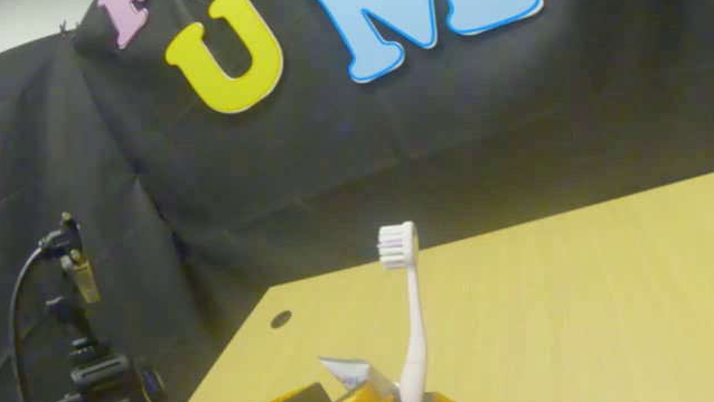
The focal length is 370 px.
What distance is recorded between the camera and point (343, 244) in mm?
818

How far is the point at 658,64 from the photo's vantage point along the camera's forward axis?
35.3 centimetres

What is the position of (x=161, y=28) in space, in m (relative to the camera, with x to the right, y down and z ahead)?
(-0.516, -0.517, 0.726)

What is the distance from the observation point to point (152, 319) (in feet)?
2.744

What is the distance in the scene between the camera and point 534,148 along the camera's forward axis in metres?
0.523

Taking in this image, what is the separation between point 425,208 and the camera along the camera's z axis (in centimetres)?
68.2

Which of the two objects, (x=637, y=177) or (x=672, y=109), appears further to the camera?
(x=637, y=177)

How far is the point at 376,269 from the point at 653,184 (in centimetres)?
54.2

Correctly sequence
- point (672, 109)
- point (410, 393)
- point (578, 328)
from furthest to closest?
point (672, 109) → point (578, 328) → point (410, 393)

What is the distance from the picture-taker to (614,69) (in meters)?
0.396

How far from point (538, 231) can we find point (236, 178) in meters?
0.673

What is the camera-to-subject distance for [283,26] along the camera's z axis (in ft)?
2.025

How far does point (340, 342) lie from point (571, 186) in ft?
1.558

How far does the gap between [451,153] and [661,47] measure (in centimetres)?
41.5

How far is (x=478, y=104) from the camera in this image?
534 mm

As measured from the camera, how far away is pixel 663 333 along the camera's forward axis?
0.233 metres

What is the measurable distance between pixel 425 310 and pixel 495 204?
0.851 feet

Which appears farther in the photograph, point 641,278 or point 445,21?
point 445,21

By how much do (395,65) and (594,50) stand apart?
31.8 centimetres

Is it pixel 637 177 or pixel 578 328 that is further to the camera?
pixel 637 177

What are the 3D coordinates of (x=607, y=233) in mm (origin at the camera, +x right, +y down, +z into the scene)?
(360, 43, 430)

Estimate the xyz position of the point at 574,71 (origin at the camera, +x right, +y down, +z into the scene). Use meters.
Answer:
(0.305, -0.231, 0.429)

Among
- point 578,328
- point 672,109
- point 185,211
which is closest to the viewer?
point 578,328
